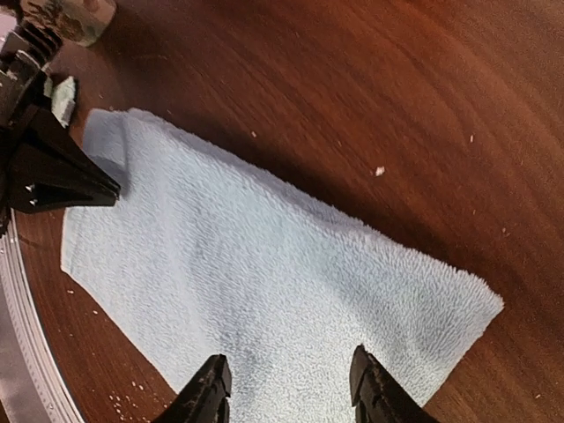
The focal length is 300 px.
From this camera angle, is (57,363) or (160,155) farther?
(57,363)

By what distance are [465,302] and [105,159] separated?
10.06 inches

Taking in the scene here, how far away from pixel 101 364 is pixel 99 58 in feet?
1.10

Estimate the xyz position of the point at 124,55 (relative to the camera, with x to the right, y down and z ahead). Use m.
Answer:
(-0.168, -0.160, 0.251)

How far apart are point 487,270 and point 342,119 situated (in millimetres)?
111

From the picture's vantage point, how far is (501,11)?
0.12 meters

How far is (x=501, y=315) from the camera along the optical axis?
117mm

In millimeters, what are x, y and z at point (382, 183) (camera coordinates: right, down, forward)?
(49, -13, 148)

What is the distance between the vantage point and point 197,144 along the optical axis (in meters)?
0.18

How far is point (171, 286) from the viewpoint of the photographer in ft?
0.59

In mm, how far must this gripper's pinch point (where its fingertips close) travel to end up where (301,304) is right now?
52

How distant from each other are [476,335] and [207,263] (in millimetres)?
143

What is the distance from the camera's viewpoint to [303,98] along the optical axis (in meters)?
0.17

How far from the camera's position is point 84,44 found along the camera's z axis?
0.941 ft

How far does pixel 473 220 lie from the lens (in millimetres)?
128

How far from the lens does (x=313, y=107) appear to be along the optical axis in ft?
0.55

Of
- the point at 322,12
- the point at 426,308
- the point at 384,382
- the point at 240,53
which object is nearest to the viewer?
the point at 384,382

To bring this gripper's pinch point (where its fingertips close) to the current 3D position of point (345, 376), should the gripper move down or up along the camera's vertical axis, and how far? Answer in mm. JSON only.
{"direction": "down", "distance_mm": 29}

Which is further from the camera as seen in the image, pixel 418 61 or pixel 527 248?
pixel 418 61

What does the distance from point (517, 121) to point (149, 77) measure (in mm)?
275

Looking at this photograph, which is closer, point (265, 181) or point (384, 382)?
point (384, 382)

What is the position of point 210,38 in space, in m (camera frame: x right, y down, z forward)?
(-0.060, -0.135, 0.205)

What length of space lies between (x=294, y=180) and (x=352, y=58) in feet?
0.27

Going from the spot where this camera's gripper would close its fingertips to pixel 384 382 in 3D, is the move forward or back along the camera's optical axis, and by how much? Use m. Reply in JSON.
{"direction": "back", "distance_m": 0.023}

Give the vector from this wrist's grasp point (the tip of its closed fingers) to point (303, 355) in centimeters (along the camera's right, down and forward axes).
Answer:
(0.7, 2.0, 4.9)

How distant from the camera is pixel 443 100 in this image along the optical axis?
5.44 inches

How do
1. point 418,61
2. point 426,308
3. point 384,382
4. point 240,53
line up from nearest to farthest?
point 384,382 < point 426,308 < point 418,61 < point 240,53
